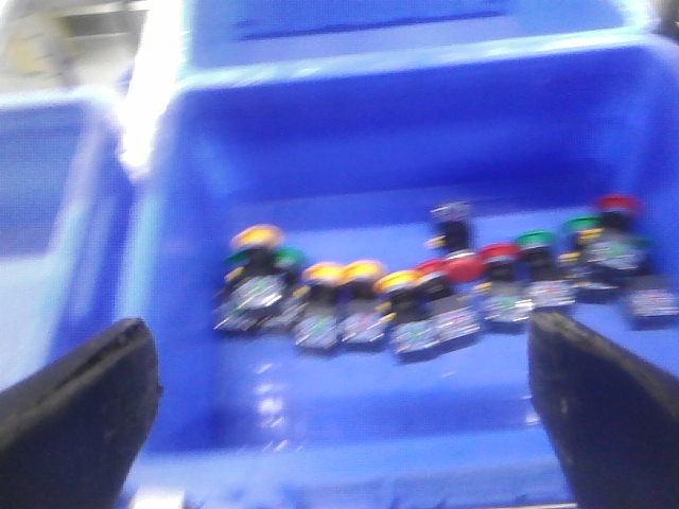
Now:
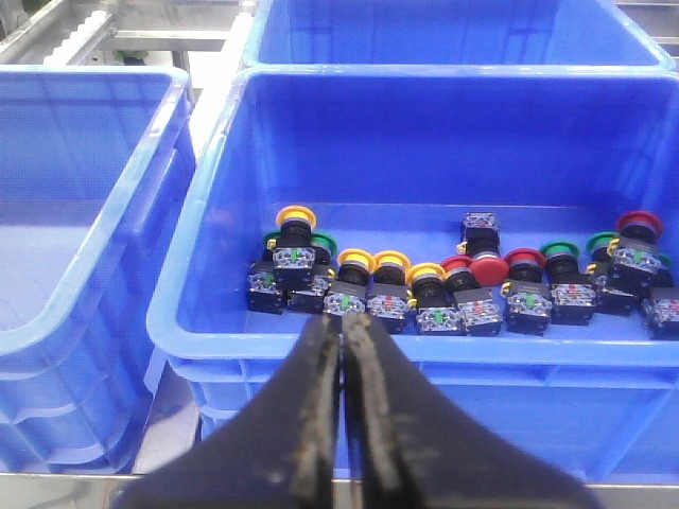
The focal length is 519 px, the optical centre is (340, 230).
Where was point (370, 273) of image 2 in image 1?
[341, 288]
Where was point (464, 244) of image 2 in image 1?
[436, 240]
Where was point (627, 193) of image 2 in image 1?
[602, 159]
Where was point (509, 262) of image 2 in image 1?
[484, 259]
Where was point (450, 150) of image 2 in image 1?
[414, 139]
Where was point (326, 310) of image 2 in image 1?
[300, 337]
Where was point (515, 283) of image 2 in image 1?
[491, 284]
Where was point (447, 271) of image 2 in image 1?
[420, 277]
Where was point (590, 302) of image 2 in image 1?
[567, 299]
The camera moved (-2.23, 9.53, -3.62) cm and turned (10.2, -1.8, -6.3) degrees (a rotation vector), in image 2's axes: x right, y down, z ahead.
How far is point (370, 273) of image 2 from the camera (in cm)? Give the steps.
Same point in image 1: (341, 288)
Lens distortion: small
Corrected for the turn = (341, 288) rotated by (-10.2, 1.8, 6.3) degrees = (346, 385)
Disparity in y = 385 - 273 = 112 px
Pixels from centre = 385 - 230 = 155 px
Depth = (focal length * move down - pixels from centre * move ahead) / disparity = (519 * 9.53 - 155 * (-3.62)) / 112 = (4946.07 - (-561.1)) / 112 = 5507.17 / 112 = 49.2 cm
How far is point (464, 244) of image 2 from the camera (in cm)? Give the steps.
Same point in image 1: (436, 240)
Lens distortion: small
Corrected for the turn = (436, 240) rotated by (-10.2, 1.8, 6.3) degrees = (448, 346)
Disparity in y = 346 - 244 = 102 px
Pixels from centre = 346 - 230 = 116 px
Depth = (focal length * move down - pixels from centre * move ahead) / disparity = (519 * 9.53 - 116 * (-3.62)) / 102 = (4946.07 - (-419.92)) / 102 = 5365.99 / 102 = 52.6 cm
